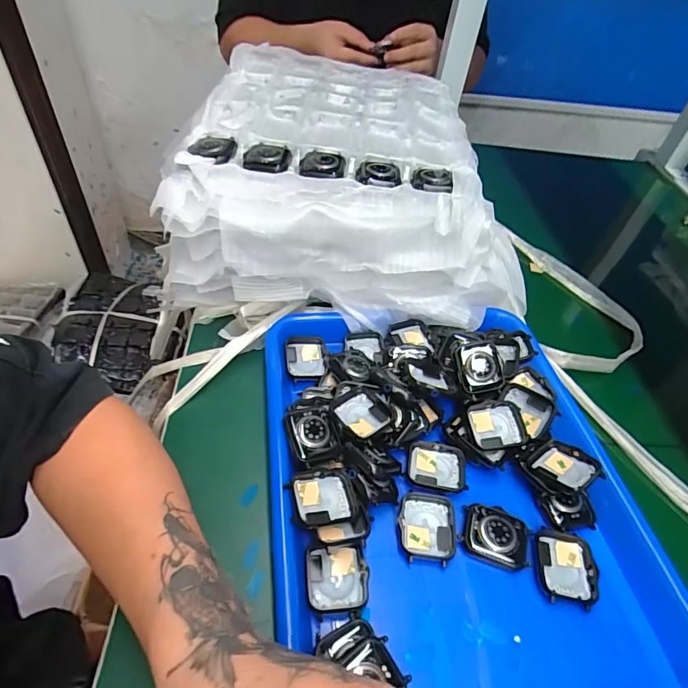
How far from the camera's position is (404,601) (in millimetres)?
284

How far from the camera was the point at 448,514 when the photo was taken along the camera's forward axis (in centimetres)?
31.6

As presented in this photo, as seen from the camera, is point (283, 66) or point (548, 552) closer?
point (548, 552)

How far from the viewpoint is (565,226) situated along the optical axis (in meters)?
0.912

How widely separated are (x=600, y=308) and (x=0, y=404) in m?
0.561

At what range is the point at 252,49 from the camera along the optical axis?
57.4cm

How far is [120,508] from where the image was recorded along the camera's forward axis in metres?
0.245

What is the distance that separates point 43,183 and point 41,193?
0.090ft

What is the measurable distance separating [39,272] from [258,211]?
1.238 metres

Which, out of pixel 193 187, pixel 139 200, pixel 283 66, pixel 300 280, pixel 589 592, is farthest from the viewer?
pixel 139 200

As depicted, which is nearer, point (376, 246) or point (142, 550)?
point (142, 550)

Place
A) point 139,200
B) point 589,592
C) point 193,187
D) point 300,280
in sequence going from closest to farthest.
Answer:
point 589,592 → point 193,187 → point 300,280 → point 139,200

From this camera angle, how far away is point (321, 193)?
1.211 ft

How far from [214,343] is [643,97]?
5.277 ft

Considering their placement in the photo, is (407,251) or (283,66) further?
(283,66)

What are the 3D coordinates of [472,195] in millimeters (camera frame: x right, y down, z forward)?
(105, -122, 369)

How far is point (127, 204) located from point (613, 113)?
153.5cm

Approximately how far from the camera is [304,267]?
395 mm

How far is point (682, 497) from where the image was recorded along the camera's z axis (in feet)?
1.156

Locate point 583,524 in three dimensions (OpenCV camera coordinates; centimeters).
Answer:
(17.1, 12.9, 32.0)

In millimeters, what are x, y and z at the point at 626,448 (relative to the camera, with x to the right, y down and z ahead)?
(242, 89, 384)

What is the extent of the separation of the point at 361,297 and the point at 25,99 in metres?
1.147

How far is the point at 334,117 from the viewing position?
1.452ft
